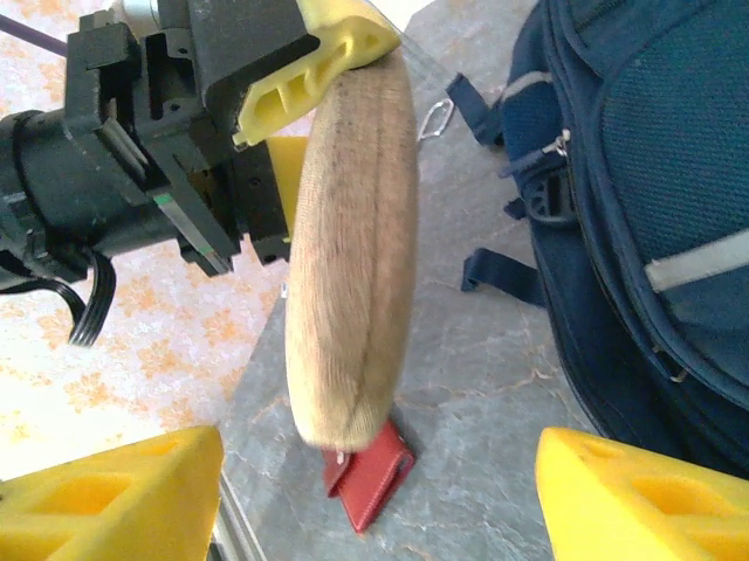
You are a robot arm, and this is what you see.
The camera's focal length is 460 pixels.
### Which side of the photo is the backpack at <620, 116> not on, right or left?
left

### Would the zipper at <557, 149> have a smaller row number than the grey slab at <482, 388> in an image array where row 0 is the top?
yes

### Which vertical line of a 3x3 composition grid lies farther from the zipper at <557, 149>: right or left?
left

